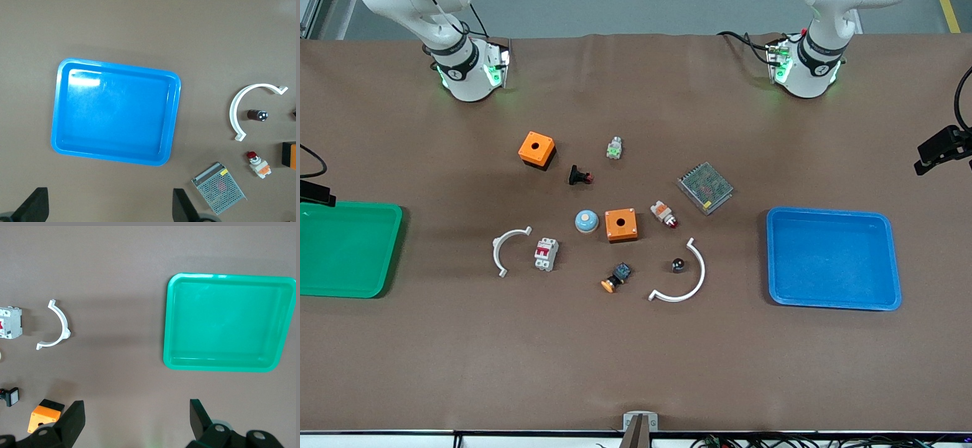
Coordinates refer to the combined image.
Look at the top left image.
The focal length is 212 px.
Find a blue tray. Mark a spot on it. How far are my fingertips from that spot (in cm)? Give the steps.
Where the fingertips would meet: at (110, 199), depth ≈ 16.4 cm
Blue tray: at (116, 117), depth ≈ 60.6 cm
Forward = object depth - fingertip depth = 60.6 - 16.4 = 44.2 cm
Right of the fingertips ≈ -0.9 cm
Down from the fingertips ≈ -6.8 cm
Total distance = sqrt(forward^2 + right^2 + down^2) = sqrt(44.2^2 + (-0.9)^2 + (-6.8)^2) = 44.7 cm
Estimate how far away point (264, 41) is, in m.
0.591
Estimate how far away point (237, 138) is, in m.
0.608
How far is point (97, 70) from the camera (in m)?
0.581
